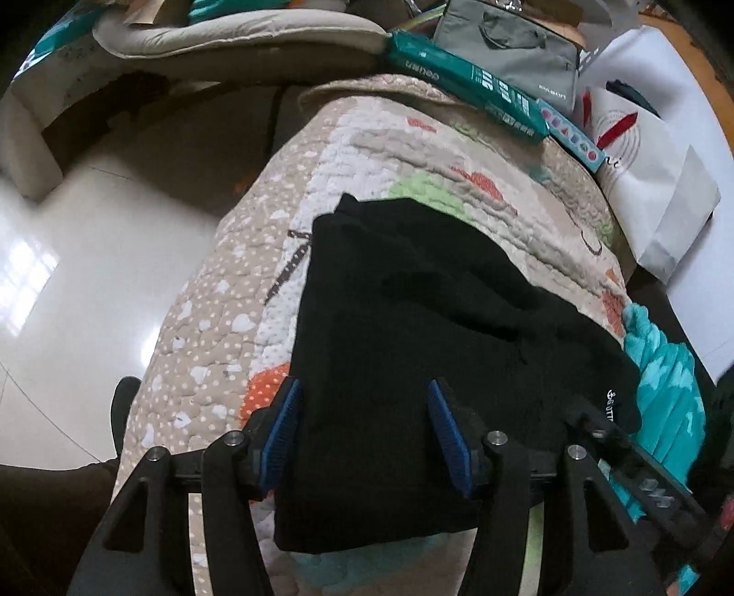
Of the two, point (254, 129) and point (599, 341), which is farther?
point (254, 129)

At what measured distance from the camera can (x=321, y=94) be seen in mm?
328

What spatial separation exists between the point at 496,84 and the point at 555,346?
0.474 metres

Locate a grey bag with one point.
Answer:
(509,41)

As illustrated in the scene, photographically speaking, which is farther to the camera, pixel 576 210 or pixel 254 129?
pixel 254 129

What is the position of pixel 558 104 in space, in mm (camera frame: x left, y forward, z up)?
(-445, 404, 472)

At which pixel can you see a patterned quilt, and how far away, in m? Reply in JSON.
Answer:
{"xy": [367, 151], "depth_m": 0.256}

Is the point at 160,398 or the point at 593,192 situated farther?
the point at 593,192

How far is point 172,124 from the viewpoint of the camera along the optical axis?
0.623 meters

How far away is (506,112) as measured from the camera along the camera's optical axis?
0.354 meters

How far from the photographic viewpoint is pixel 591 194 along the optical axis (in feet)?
1.458

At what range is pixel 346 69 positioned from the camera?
0.329 meters

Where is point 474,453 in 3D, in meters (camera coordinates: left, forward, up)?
(-0.030, 0.068, -0.041)

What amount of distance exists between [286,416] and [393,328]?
74mm

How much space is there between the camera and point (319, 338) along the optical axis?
0.432 ft

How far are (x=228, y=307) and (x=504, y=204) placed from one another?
0.293m

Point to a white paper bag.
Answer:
[651, 160]

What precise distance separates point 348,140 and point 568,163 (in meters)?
0.499

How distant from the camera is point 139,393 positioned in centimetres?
14.2

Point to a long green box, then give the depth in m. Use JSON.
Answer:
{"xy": [464, 87], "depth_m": 0.342}

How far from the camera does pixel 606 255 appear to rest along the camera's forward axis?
41.0cm
